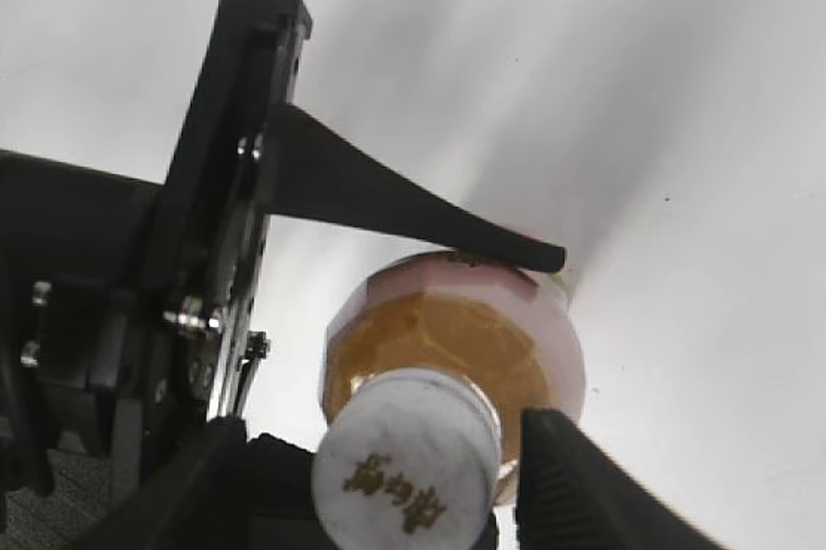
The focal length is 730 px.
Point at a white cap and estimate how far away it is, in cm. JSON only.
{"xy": [406, 467], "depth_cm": 11.5}
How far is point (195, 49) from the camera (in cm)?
35.0
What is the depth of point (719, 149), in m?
0.303
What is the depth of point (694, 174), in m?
0.307
